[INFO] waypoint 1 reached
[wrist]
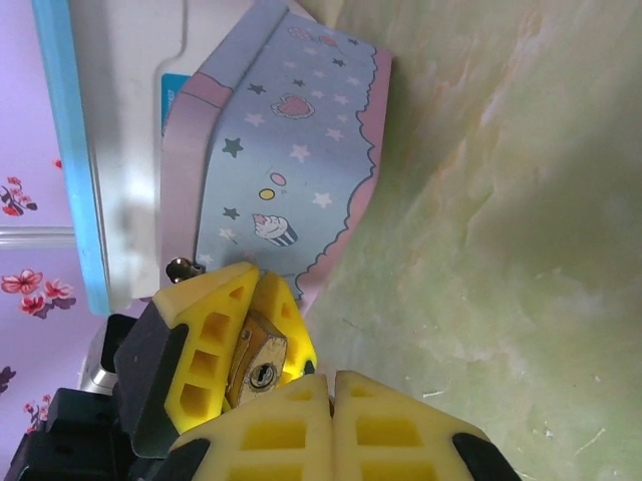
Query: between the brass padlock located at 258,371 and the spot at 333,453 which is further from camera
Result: the brass padlock located at 258,371
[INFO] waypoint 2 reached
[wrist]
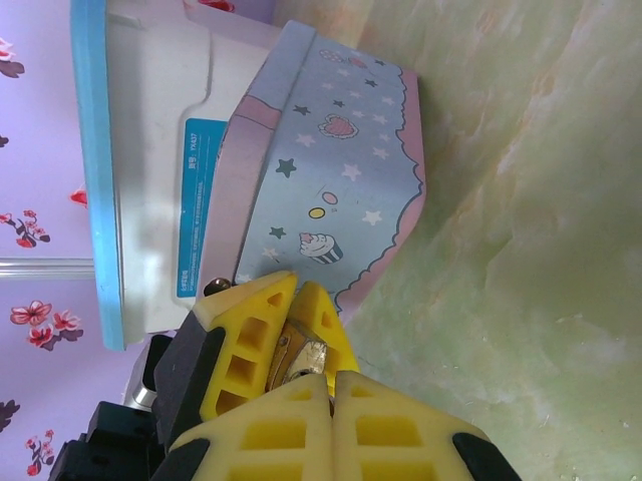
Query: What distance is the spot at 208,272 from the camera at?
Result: 174 millimeters
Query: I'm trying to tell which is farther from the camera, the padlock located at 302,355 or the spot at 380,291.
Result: the spot at 380,291
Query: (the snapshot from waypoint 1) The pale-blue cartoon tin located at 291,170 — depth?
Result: 141 millimeters
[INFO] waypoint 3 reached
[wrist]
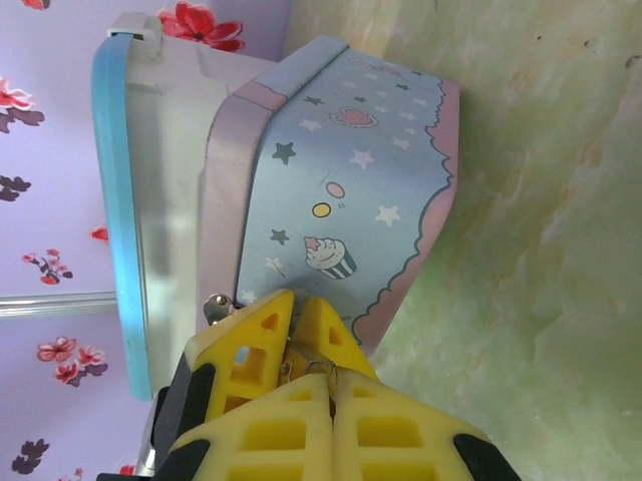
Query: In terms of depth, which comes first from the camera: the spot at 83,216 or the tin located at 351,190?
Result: the tin located at 351,190
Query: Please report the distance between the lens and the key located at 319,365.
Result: 104 millimeters
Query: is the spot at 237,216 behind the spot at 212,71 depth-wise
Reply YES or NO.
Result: NO
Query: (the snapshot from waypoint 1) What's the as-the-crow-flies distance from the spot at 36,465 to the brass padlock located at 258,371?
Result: 72 millimeters
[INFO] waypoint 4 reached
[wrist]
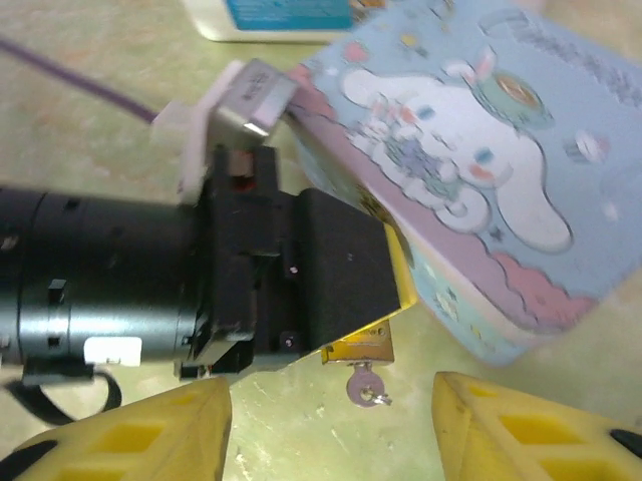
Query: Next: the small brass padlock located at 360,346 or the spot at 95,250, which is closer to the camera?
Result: the spot at 95,250
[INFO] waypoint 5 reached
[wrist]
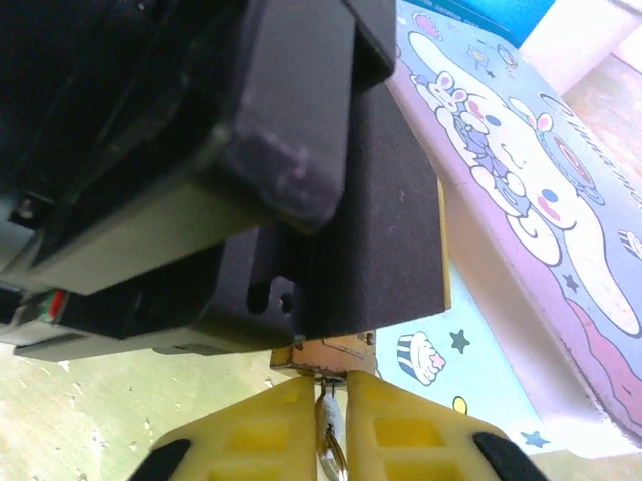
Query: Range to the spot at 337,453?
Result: 83 millimeters
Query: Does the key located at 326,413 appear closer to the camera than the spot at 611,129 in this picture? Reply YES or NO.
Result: YES
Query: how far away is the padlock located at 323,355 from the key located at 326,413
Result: 12 millimeters
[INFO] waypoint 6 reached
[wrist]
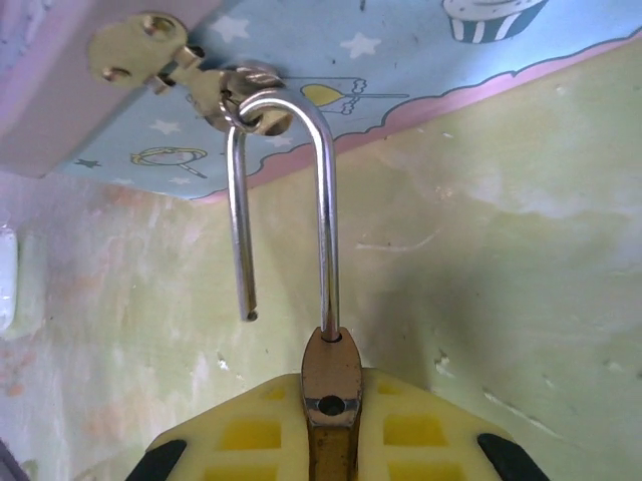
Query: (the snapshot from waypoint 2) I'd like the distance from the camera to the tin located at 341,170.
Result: 141 millimeters
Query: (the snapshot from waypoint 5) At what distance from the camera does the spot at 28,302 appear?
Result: 62 millimeters
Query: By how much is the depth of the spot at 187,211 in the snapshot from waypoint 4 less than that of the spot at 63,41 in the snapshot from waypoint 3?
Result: 346 millimeters
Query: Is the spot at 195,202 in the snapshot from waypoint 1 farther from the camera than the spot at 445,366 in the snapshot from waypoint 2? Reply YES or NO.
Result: NO
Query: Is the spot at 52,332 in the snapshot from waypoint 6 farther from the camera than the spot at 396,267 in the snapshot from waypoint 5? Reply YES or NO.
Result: YES
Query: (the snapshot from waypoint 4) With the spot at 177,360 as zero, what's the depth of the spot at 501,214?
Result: 23 millimeters
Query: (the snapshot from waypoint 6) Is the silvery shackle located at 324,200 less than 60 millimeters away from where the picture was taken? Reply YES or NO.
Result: NO
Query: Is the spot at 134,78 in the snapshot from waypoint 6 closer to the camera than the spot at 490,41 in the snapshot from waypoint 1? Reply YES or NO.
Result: YES
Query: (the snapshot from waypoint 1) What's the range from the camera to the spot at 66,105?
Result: 243 millimeters
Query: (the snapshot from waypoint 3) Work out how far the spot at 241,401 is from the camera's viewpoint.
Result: 104 millimeters
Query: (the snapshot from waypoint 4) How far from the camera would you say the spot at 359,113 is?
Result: 183 millimeters
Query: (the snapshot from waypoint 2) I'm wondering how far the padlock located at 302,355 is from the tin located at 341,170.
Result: 65 millimeters
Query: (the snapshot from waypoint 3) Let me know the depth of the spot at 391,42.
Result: 264 millimeters
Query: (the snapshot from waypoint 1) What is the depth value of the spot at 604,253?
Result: 115 millimeters
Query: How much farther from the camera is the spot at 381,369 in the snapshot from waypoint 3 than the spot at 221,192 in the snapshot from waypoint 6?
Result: 139 millimeters
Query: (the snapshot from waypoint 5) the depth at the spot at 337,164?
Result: 29 millimeters
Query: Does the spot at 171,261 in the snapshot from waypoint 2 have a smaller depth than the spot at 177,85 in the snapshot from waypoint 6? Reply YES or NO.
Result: NO
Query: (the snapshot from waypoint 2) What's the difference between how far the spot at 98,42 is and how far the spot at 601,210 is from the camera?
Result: 98 millimeters
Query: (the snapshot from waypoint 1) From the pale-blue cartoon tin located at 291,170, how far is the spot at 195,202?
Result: 42 millimeters
